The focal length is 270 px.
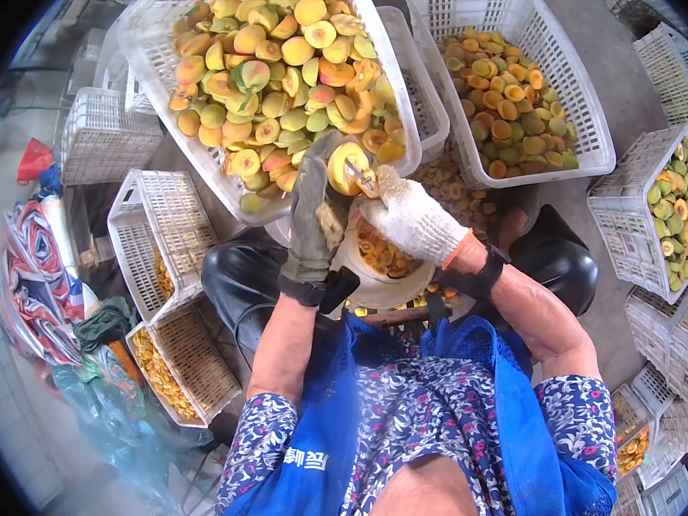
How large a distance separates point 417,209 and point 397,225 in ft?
0.087

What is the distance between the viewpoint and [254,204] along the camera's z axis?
1.565 feet

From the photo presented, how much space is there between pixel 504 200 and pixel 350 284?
544mm

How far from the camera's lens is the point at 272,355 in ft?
1.041

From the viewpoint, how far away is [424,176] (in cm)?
62.5

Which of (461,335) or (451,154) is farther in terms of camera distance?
(451,154)

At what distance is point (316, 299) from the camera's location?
317mm

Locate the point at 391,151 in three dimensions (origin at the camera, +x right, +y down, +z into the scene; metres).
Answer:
(0.073, -0.168, 0.388)

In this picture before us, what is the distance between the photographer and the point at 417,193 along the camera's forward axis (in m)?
0.268

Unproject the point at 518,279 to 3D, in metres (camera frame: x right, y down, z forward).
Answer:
(0.188, 0.022, 0.241)

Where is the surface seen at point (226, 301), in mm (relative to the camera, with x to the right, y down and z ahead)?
(-191, 68, 396)

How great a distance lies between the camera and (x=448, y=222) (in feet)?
0.851

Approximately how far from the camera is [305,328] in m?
0.332

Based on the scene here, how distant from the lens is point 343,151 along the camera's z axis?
276 millimetres

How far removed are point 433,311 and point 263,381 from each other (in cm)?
32.4

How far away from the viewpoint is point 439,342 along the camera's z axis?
0.370m

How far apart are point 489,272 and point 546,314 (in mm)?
85

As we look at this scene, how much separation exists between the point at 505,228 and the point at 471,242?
44.9cm

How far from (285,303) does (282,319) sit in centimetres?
2.2
